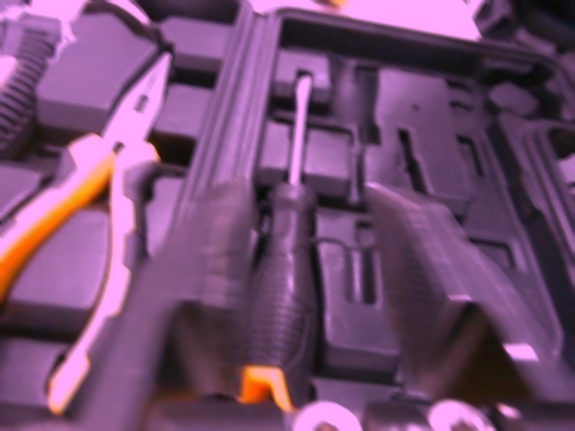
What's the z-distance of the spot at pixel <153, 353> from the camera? 6.5 centimetres
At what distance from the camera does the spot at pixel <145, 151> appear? 14.2 centimetres
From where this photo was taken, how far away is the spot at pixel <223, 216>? 9.0 centimetres
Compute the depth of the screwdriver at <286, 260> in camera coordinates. 12.0 centimetres
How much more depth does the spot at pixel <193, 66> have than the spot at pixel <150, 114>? 2.7 centimetres
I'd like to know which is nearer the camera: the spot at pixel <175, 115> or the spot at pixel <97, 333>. the spot at pixel <97, 333>
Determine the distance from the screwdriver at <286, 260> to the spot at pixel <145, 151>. 7.4 centimetres
